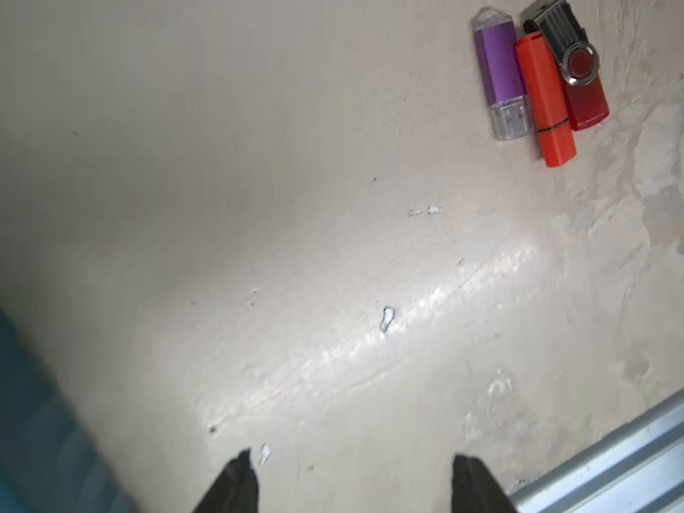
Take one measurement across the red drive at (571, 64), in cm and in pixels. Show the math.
Physical span ~ 5.6 cm
Edge pixels: (542, 4), (599, 122)
Apparent span = sqrt((599 - 542)**2 + (122 - 4)**2) = 131 px
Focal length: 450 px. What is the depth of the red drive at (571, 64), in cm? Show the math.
Distance from the camera = focal length * physical span / apparent span = 450 * 5.6 / 131 = 19.2 cm
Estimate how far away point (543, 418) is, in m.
0.228
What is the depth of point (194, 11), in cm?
18.1
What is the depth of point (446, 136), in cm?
20.4
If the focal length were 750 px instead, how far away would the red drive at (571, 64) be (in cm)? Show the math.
Distance from the camera = focal length * physical span / apparent span = 750 * 5.6 / 131 = 32.1 cm
